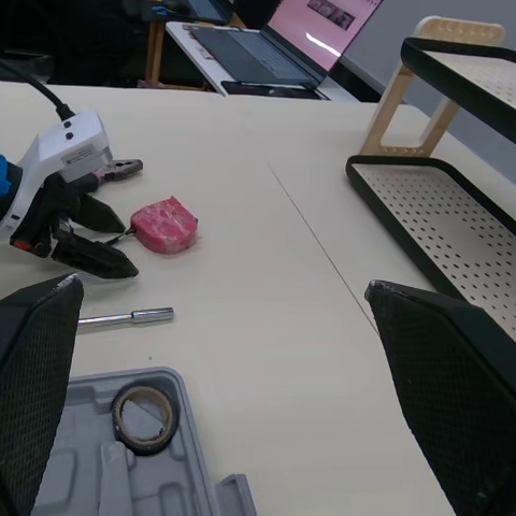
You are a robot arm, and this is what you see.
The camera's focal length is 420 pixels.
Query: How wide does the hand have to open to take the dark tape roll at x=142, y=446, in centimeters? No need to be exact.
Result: 4
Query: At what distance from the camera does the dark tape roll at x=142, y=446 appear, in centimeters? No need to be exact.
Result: 25
